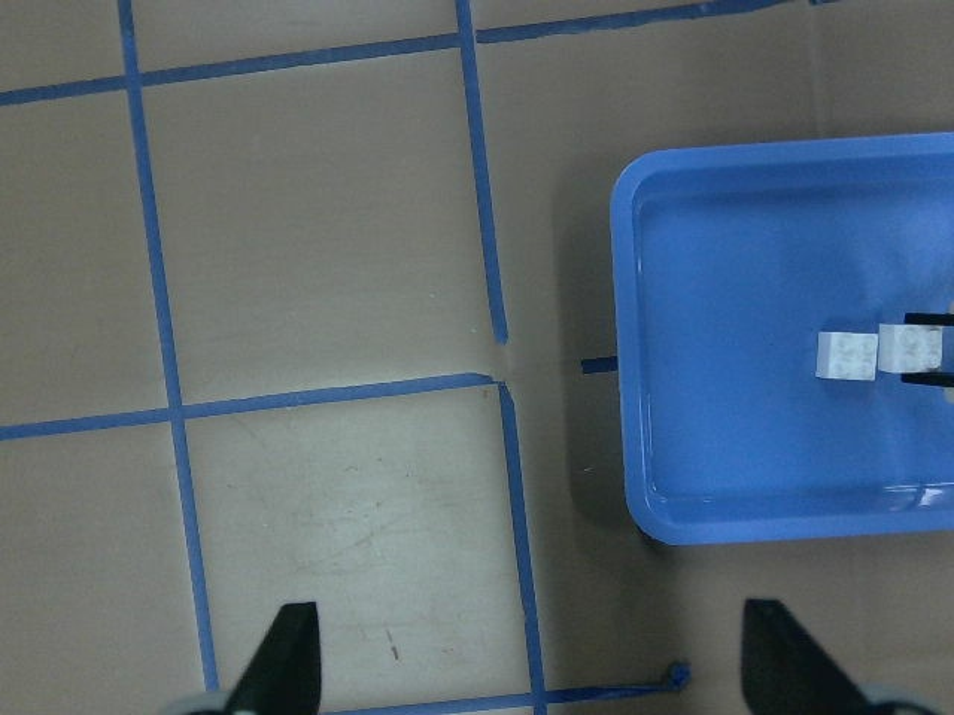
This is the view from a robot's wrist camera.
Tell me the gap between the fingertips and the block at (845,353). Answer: From the fingertips, the distance to the block at (845,353) comes to 39.5 centimetres.
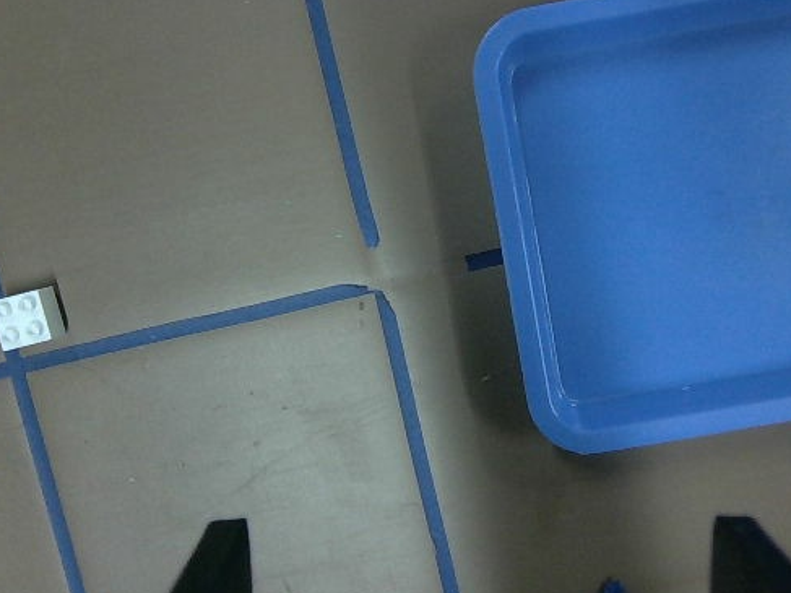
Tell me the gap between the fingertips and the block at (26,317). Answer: From the fingertips, the distance to the block at (26,317) comes to 42.0 centimetres.
